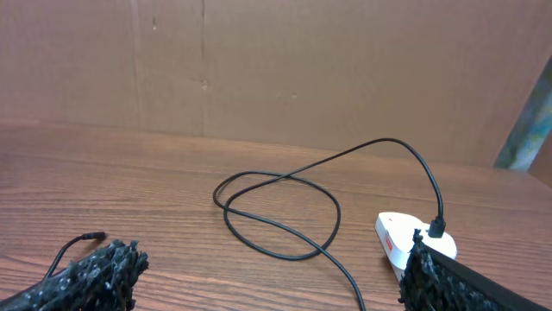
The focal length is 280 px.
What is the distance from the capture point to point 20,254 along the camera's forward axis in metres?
0.305

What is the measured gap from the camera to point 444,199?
47.9 centimetres

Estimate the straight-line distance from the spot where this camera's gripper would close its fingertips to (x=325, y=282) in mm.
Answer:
242

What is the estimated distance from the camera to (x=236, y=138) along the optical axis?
635mm

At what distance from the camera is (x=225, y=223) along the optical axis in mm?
377

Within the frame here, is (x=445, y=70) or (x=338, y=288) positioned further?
(x=445, y=70)

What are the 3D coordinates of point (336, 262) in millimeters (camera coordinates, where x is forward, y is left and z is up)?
(318, -72, -123)

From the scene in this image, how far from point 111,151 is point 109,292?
527 mm

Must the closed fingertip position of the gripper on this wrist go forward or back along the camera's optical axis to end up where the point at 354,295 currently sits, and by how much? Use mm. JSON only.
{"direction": "forward", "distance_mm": 198}

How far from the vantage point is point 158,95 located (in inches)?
23.91

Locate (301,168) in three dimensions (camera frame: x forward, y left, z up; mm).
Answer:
(528, -52, -28)

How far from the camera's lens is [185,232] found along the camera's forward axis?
0.355 meters

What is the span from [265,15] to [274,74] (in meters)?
0.110

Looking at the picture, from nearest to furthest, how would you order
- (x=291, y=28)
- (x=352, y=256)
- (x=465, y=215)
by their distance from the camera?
(x=352, y=256), (x=465, y=215), (x=291, y=28)

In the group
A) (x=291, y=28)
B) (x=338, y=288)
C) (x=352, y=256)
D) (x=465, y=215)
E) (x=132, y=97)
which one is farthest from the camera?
(x=132, y=97)

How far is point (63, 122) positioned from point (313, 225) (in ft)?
2.054

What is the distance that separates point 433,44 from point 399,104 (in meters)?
0.126

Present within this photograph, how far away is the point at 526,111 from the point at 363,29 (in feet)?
1.250

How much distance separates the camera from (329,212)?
420mm

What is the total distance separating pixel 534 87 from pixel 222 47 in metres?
0.624

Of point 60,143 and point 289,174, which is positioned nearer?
point 289,174

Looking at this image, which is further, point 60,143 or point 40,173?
point 60,143

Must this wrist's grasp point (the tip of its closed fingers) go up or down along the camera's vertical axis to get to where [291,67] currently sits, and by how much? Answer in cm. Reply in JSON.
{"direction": "up", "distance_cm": 20.9}

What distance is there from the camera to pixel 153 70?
58.6cm

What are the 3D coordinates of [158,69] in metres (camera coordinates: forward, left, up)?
(0.585, 0.241, 0.177)

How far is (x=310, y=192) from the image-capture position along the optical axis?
46.6 centimetres

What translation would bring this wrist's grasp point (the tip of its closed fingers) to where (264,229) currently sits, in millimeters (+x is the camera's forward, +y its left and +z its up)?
(279, 12, -65)
